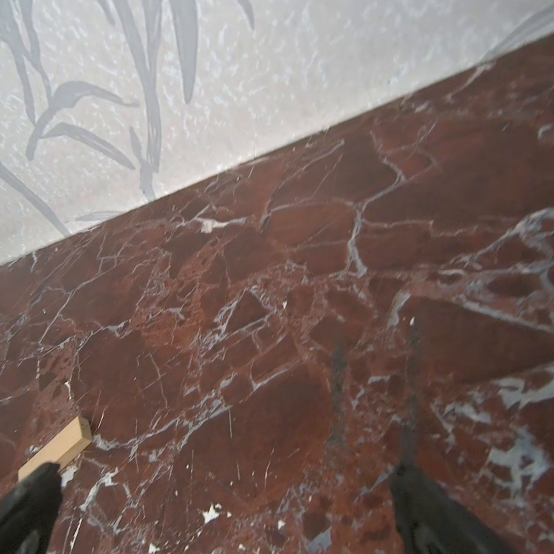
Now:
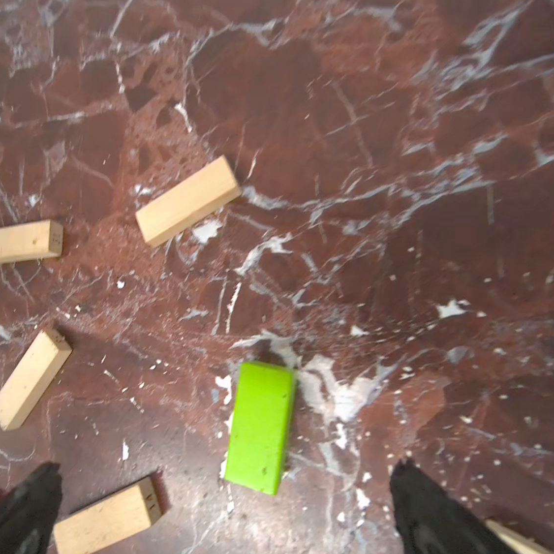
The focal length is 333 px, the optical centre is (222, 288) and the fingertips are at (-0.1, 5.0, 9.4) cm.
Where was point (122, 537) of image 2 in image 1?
out of view
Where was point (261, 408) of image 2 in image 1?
out of view
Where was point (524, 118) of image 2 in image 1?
[244, 361]
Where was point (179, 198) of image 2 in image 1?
[47, 453]
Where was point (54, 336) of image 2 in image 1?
out of view
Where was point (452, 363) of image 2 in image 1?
out of view
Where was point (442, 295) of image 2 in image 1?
[205, 502]
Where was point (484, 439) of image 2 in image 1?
out of view
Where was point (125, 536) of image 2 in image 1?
out of view
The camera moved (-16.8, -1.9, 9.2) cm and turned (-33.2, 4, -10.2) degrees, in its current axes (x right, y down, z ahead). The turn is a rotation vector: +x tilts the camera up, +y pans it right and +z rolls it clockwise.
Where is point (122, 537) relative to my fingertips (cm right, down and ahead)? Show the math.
In image 1: out of view, so can't triangulate
Depth ~ 21.4 cm
Right of the camera ~ -6.4 cm
Down from the camera ~ 15.0 cm
From the fingertips = (right, down, depth) - fingertips = (-6.4, 15.0, 21.4) - (-0.1, 5.0, 9.4) = (-6.3, 10.0, 12.0) cm
Between the fingers? no
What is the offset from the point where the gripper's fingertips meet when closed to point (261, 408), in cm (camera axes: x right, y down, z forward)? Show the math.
In image 1: out of view, so can't triangulate
Depth ~ 18.3 cm
Right of the camera ~ 2.1 cm
Down from the camera ~ 6.2 cm
From the fingertips = (right, down, depth) - fingertips = (2.1, 6.2, 18.3) - (-0.1, 5.0, 9.4) = (2.2, 1.2, 8.9) cm
Between the fingers? no
